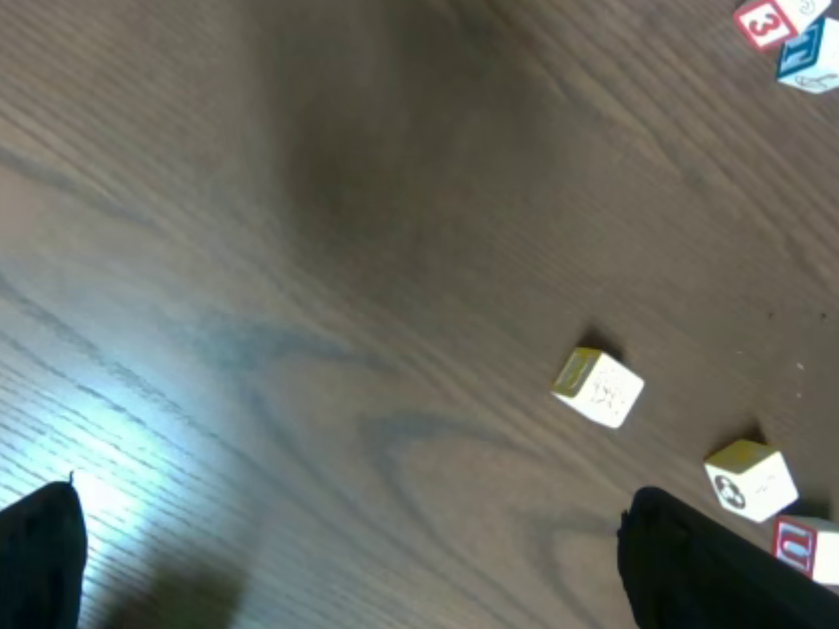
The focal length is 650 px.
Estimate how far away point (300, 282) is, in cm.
34.0
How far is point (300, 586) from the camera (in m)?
0.341
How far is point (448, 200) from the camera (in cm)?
35.6
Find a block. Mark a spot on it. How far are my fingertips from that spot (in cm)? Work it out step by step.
Where the fingertips would meet: pixel (347, 521), depth ≈ 9.5 cm
Block: pixel (746, 470), depth ≈ 35.9 cm
Forward = object depth - fingertip depth = 35.9 - 9.5 = 26.4 cm
Right of the fingertips ≈ 22.0 cm
Down from the fingertips ≈ 6.6 cm
Distance = sqrt(forward^2 + right^2 + down^2) = sqrt(26.4^2 + 22.0^2 + 6.6^2) = 35.0 cm
